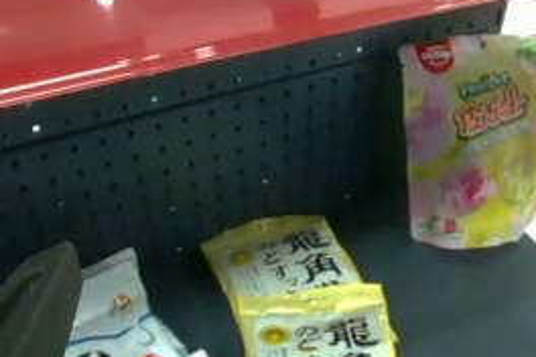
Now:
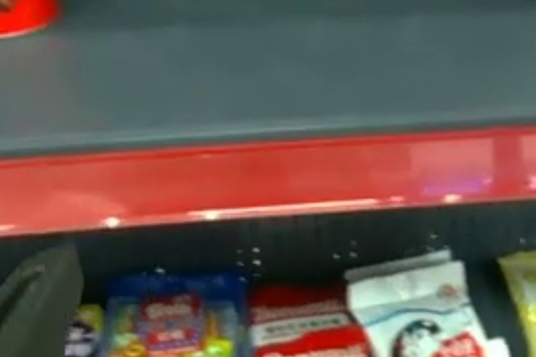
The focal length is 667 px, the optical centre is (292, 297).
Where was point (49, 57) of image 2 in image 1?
out of view
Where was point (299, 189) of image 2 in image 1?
out of view
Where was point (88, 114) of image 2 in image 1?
out of view
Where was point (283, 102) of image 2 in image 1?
out of view
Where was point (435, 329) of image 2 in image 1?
out of view
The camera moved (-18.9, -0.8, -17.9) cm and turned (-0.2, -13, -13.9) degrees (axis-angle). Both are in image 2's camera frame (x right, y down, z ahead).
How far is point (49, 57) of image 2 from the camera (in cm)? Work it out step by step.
Match in image 1: out of view, so can't triangulate
Depth: about 42.2 cm
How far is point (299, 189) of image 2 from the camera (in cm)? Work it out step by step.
Match in image 1: out of view, so can't triangulate
Depth: about 36.3 cm
